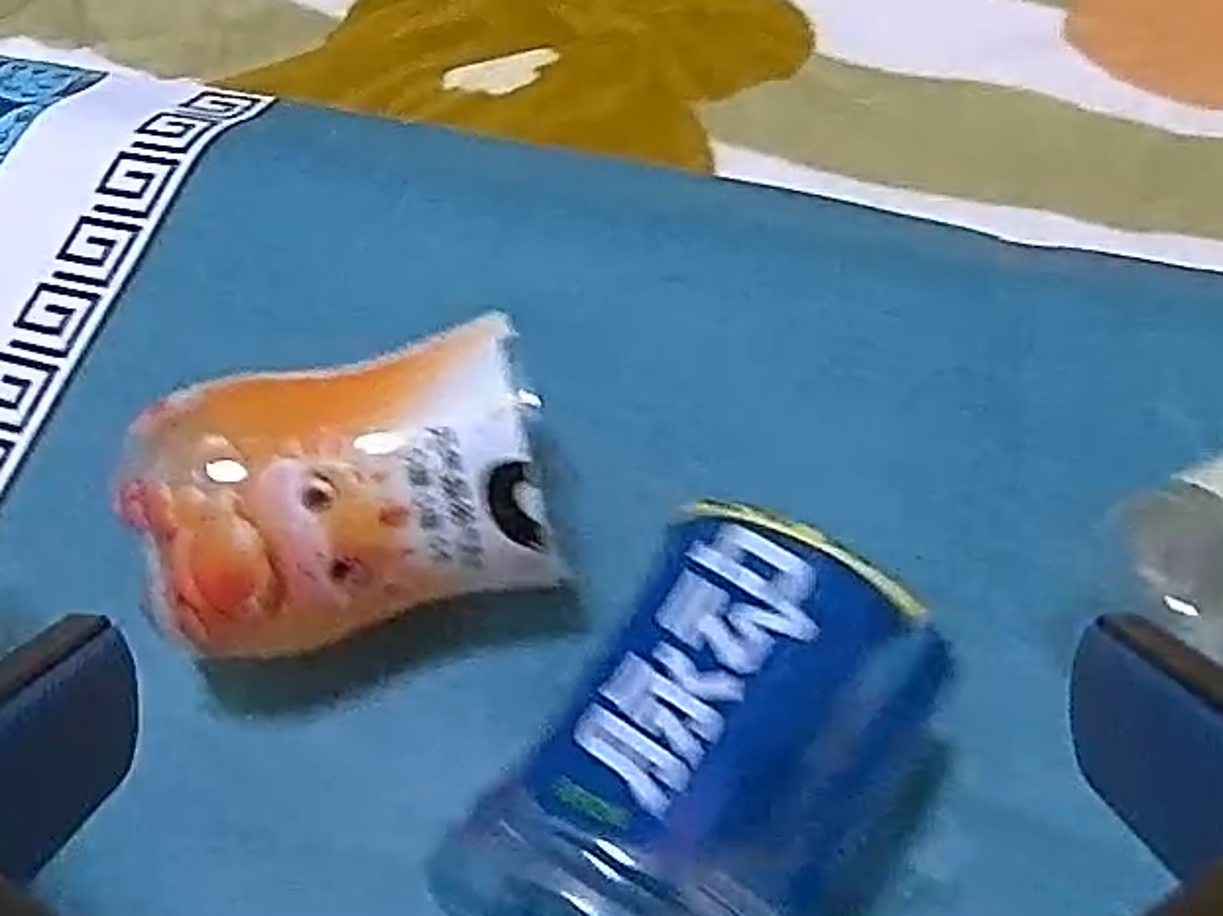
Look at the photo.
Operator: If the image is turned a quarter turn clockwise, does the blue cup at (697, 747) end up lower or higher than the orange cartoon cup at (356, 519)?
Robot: lower
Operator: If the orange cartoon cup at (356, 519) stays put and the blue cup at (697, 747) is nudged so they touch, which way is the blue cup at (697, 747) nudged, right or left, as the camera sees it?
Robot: left
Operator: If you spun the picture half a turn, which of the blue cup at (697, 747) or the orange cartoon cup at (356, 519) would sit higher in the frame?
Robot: the blue cup
